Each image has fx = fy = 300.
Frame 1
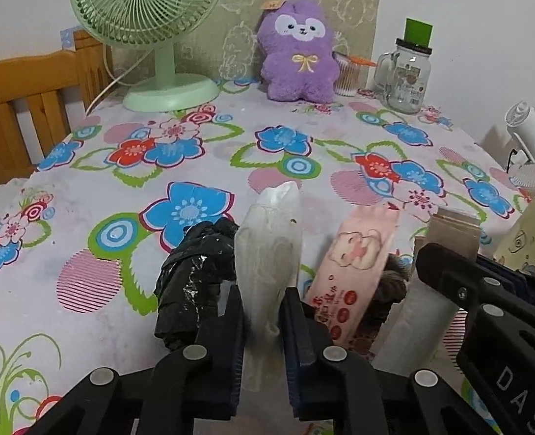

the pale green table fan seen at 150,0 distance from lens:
29.0 centimeters
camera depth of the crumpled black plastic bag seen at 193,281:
16.9 centimeters
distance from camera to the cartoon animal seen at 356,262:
17.3 centimeters
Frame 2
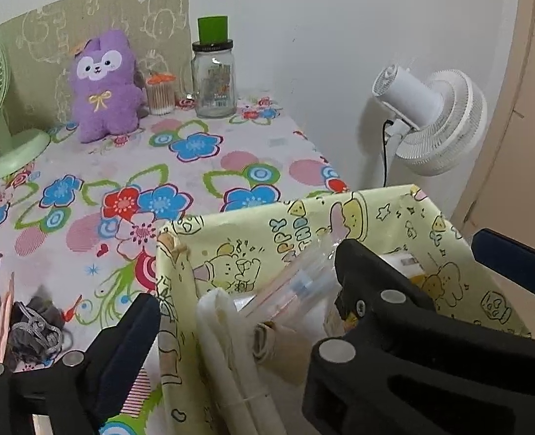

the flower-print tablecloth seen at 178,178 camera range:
38.6 centimeters
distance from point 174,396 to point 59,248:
27.4 centimeters
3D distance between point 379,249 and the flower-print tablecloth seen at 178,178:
26.7 centimeters
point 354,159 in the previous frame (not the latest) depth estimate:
35.4 centimeters
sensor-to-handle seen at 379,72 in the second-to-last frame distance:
52.0 centimeters
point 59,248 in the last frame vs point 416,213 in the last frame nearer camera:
Point 416,213 in the last frame
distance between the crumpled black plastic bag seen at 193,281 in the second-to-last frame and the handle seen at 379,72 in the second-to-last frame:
54.5 centimeters
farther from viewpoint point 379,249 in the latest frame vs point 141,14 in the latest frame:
Point 141,14 in the latest frame
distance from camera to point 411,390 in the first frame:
6.4 centimeters
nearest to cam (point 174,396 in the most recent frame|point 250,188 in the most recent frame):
Point 174,396 in the most recent frame
